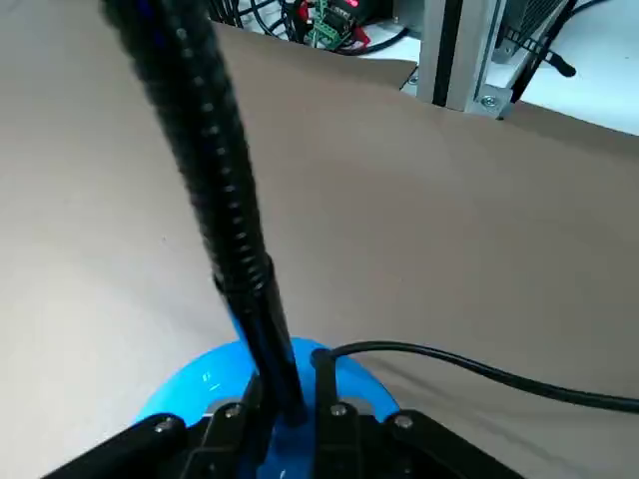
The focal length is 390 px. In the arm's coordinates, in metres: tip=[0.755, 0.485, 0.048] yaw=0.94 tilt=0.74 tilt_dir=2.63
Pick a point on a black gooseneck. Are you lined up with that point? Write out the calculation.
Black gooseneck: at (215, 181)
Where the gripper would land if lowered vertically: (299, 376)
Offset right in the picture: about 0.006 m, ignoring height (the point only appears left of the landing spot because of the viewpoint)
Offset up in the picture: about -0.004 m
Picture right, in the arm's axes = (cos(yaw), sin(yaw)) = (cos(0.94), sin(0.94)) = (0.590, 0.808)
Picture up, in the arm's axes = (-sin(yaw), cos(yaw)) = (-0.808, 0.590)
Move = offset right * picture right + offset up * picture up = 0.006 * (0.590, 0.808) + (-0.004) * (-0.808, 0.590) = (0.007, 0.002) m
Target = tip + move = (0.755, 0.485) + (0.007, 0.002) = (0.762, 0.487) m
Length of the move = sqrt(0.007^2 + 0.002^2) = 0.007 m
Lined up (within 0.02 m)? 0.007 < 0.02, so yes
